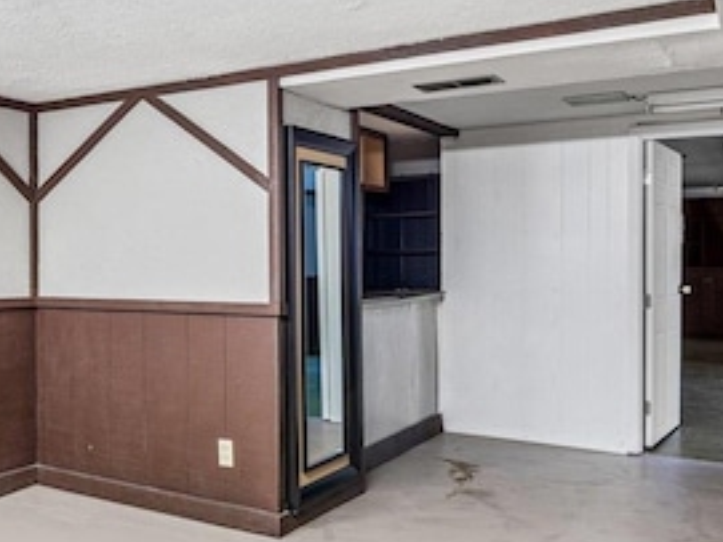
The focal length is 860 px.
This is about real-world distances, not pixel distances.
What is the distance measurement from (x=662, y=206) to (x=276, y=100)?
10.9 ft

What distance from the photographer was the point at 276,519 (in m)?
3.99

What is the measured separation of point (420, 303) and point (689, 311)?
30.5 feet

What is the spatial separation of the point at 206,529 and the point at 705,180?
31.6 feet

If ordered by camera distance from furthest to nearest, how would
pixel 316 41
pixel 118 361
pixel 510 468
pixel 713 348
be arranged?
pixel 713 348
pixel 510 468
pixel 118 361
pixel 316 41

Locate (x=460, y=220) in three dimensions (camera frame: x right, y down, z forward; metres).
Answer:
(0.66, -0.36, 6.42)

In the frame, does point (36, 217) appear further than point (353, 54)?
Yes

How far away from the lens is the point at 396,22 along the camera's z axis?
343 centimetres

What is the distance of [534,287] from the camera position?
20.2 feet

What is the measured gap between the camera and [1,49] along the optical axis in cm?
346

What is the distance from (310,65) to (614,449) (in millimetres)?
3329

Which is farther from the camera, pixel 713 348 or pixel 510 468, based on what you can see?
pixel 713 348

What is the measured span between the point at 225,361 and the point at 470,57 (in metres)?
1.78

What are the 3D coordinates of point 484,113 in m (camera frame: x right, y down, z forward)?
(0.74, -1.00, 5.79)

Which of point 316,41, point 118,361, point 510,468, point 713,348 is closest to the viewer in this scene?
point 316,41

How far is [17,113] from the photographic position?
4566mm

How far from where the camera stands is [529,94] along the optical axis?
514 cm

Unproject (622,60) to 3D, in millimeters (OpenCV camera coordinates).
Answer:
(1027, -860, 3836)

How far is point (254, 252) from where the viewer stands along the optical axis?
4.15 meters

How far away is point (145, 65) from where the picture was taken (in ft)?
12.8

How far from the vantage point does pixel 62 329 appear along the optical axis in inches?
181

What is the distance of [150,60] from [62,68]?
1.43 ft

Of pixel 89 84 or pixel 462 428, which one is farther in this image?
pixel 462 428
